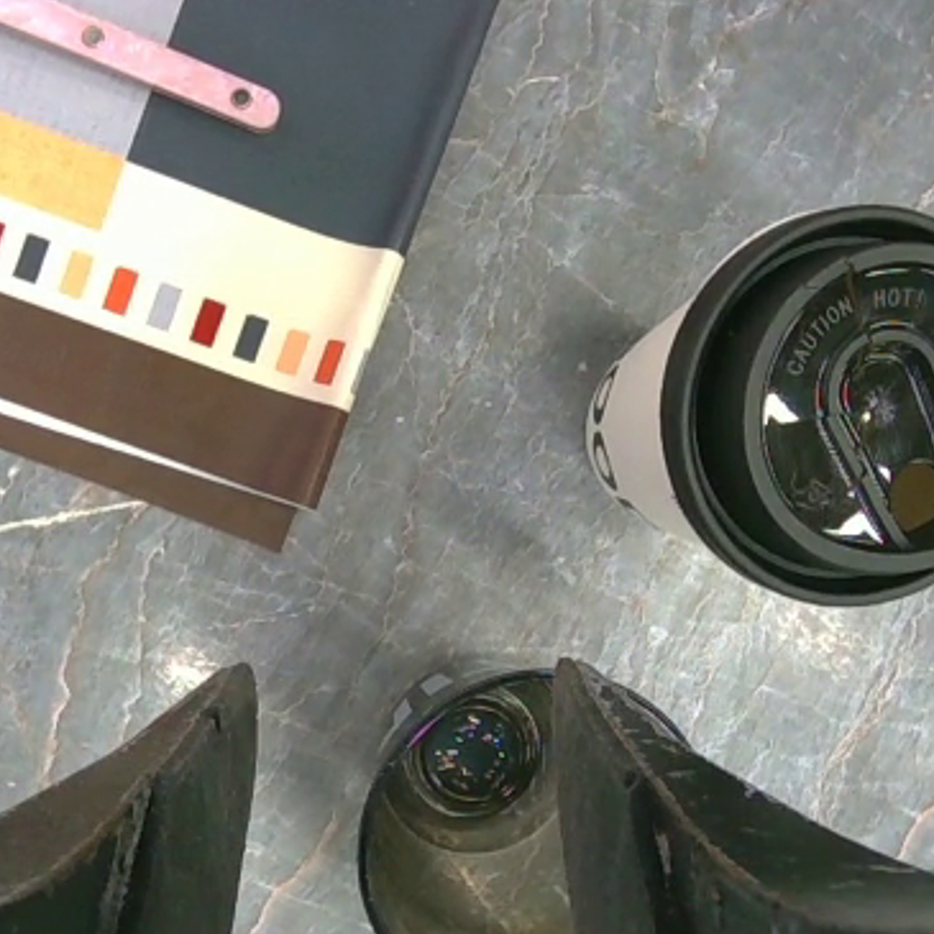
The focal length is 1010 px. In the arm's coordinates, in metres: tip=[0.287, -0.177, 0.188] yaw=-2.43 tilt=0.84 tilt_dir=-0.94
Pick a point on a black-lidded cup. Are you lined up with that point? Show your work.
Black-lidded cup: pixel (827, 420)
Where the gripper would land if lowered vertically: (361, 595)
Gap right in the image ≈ 0.095 m
Gap up in the image ≈ 0.044 m
Image right, in the arm's axes = (cos(yaw), sin(yaw)) = (cos(-2.43), sin(-2.43)) = (-0.757, -0.653)
Image up, in the arm's axes = (-sin(yaw), cos(yaw)) = (0.653, -0.757)
Move = gap right * image right + gap up * image up = 0.095 * (-0.757, -0.653) + 0.044 * (0.653, -0.757) = (-0.043, -0.095) m
Goal = tip + move = (0.287, -0.177) + (-0.043, -0.095) = (0.244, -0.272) m
Length of the move = sqrt((-0.043)^2 + (-0.095)^2) = 0.104 m
Lined up (within 0.02 m)? 0.104 >= 0.02, so no
